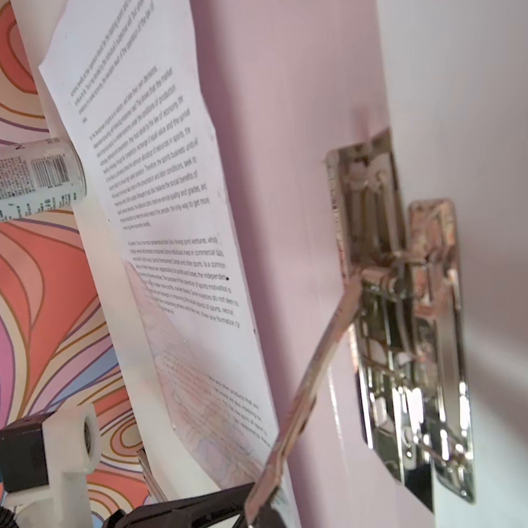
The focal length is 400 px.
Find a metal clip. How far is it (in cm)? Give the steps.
Position in the image: (396, 252)
Opposite edges: (383, 133), (432, 493)
Span in pixels = √((432 - 383)² + (493 - 133)²) = 363 px
True span ≈ 9.5 cm
Depth = focal length × true span / span in pixels = 400 × 9.5 / 363 = 10.5 cm
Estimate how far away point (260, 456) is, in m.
0.221
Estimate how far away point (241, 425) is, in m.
0.229
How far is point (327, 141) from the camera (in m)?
0.109
